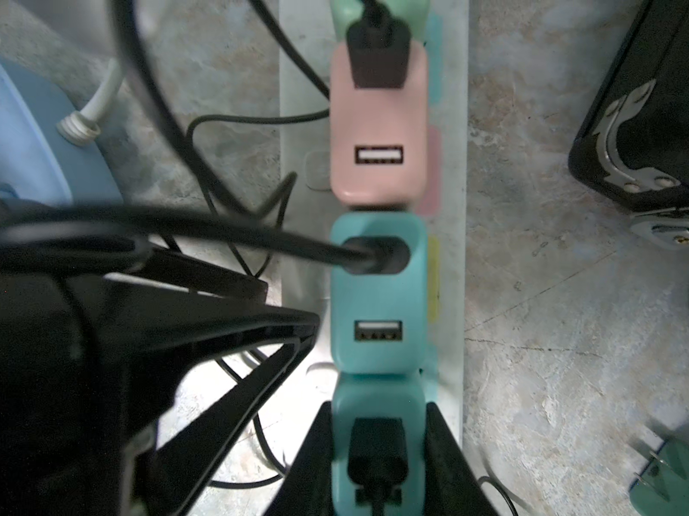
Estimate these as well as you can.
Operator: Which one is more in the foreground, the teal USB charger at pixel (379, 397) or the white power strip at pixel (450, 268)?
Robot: The closer one is the teal USB charger.
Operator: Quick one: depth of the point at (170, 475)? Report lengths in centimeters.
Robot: About 7.8 centimeters.
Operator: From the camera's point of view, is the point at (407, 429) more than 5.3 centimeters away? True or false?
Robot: true
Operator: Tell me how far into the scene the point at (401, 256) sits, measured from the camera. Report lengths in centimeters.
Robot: It's 6.8 centimeters away.
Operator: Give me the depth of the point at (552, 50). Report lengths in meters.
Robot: That's 0.135 meters.
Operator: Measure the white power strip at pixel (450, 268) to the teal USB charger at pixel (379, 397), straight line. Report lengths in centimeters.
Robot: Close to 6.2 centimeters.
